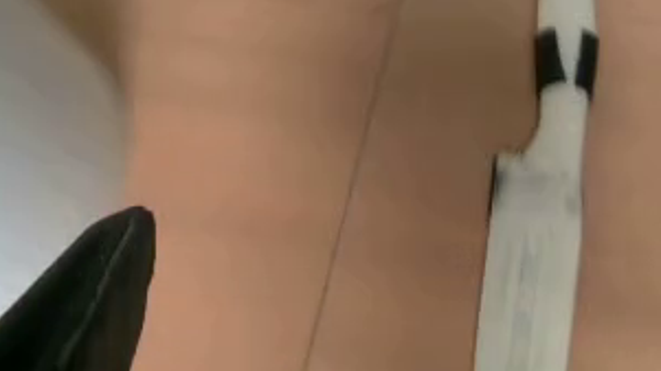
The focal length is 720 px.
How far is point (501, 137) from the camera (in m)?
0.382
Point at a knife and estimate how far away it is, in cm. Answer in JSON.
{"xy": [541, 251], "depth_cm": 35.3}
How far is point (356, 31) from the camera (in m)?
0.401
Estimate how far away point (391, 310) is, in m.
0.363
